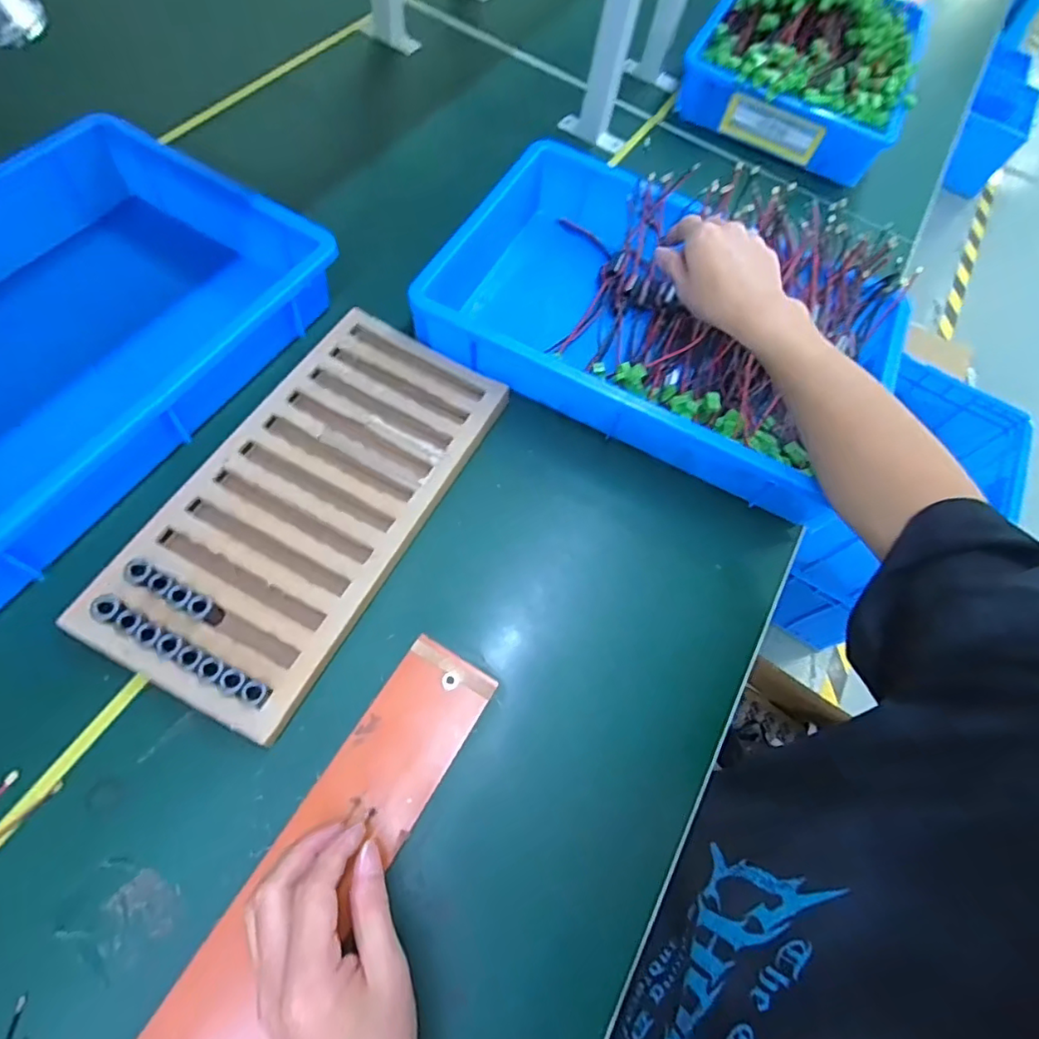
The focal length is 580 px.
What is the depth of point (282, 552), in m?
0.466
